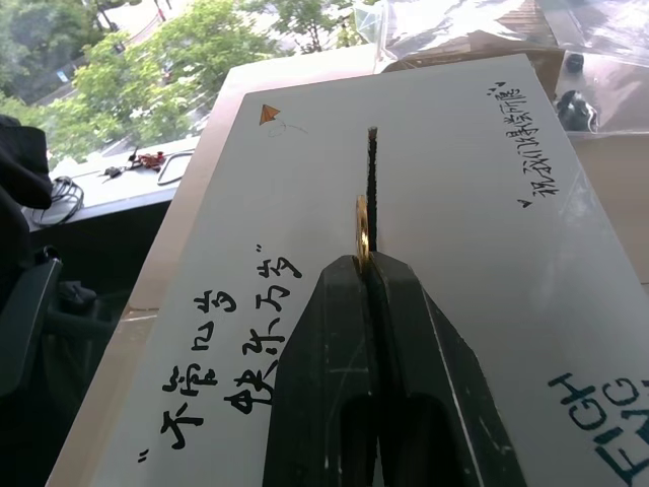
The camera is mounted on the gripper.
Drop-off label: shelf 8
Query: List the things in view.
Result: Black gripper, gold object, white printed surface, clear plastic bags, cables, trees outside
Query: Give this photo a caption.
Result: A black gripper holds a shiny gold object over a white surface with handwritten-style lettering.
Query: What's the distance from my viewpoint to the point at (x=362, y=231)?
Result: That's 10.7 cm.
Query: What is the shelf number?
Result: The shelf number is 8.
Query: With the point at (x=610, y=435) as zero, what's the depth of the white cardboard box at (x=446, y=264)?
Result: About 3.1 cm further away.
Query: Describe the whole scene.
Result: A black two-fingered gripper holds a thin gold object above a white surface printed with Chinese characters and a small orange paper plane. Clear plastic bags lie behind it, and some cables rest on a ledge to the left. Green trees can be seen through a window.
